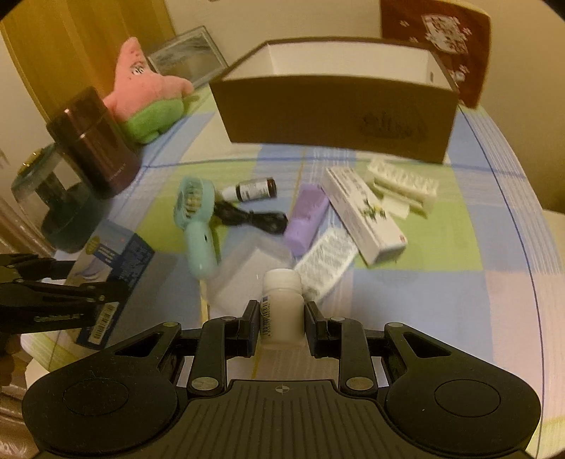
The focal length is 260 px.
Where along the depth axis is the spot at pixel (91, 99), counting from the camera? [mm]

293 mm, roughly.

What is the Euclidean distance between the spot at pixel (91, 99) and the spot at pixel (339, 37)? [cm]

My estimate is 46.4 cm.

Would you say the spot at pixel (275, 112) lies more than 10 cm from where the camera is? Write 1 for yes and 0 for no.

1

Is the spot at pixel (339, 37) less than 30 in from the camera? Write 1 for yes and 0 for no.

1

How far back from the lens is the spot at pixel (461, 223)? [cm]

That's 26.2 cm.

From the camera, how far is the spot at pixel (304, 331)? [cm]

The spot at pixel (304, 331) sits about 12.6 cm away.

